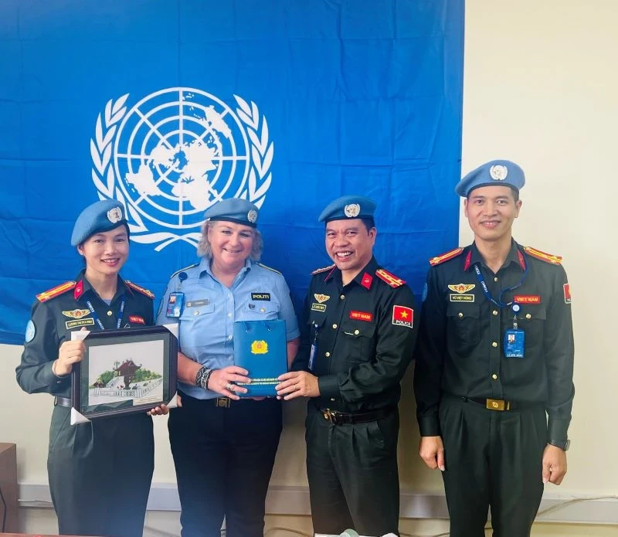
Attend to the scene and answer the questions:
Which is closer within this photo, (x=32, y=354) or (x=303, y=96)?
(x=32, y=354)

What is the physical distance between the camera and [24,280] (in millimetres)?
2250

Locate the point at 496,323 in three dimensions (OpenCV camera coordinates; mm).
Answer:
(716, 210, 1672)

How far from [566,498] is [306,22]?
2662 millimetres

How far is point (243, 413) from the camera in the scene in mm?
1804

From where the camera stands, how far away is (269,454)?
6.16 ft

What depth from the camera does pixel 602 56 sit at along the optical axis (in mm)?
2018

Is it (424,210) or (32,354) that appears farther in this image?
(424,210)

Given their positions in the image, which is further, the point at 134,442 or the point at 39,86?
the point at 39,86

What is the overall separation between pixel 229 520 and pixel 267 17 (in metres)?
2.31

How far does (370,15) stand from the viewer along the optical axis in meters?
2.05

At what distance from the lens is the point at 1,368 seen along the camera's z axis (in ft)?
7.62

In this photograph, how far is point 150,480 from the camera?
5.78 feet

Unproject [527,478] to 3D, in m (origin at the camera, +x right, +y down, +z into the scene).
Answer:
(0.83, 0.80, 1.66)

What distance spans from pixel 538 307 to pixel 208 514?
1.58 metres

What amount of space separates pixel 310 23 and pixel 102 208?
1302 millimetres

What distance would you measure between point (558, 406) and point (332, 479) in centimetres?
92

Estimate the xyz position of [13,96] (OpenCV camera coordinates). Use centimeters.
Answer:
(-148, -86, 219)

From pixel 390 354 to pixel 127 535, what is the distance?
123 cm

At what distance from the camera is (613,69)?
6.61 ft

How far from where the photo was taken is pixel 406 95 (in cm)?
206
